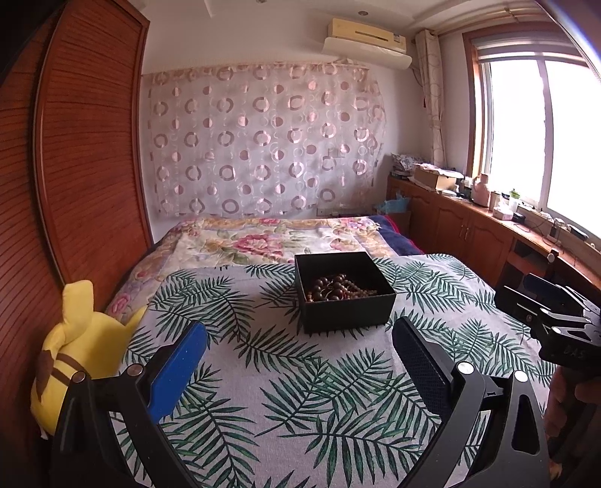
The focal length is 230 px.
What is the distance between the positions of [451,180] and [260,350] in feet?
6.378

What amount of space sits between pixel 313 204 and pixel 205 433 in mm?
2179

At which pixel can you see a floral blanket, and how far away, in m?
(263, 240), 1.276 m

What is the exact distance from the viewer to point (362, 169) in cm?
210.7

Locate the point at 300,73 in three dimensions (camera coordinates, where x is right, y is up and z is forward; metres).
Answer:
(0.005, 1.661, 1.615)

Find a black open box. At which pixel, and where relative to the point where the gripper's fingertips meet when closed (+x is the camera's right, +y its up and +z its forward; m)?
(349, 312), offset (0.066, -0.040, 0.165)

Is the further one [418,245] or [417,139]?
[417,139]

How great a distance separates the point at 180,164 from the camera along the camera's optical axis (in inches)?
71.61

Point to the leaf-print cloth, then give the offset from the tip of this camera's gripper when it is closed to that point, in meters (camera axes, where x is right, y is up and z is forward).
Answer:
(301, 394), offset (0.001, -0.119, 0.092)

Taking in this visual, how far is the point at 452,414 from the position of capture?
0.141 feet

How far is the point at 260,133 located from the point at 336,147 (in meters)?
0.722

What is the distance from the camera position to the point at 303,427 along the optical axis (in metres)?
0.187

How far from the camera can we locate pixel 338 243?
49.58 inches

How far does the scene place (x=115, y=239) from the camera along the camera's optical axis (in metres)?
0.815

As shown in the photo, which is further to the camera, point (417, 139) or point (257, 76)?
point (417, 139)

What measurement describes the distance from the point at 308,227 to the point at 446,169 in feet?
4.975

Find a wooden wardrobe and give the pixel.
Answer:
[75,169]

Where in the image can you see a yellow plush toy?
(79, 353)

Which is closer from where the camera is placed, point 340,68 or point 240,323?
point 240,323

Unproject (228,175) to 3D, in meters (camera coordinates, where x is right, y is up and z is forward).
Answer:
(-0.661, 0.734, 1.964)

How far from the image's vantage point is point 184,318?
1.052ft

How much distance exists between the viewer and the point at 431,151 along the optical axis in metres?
1.840
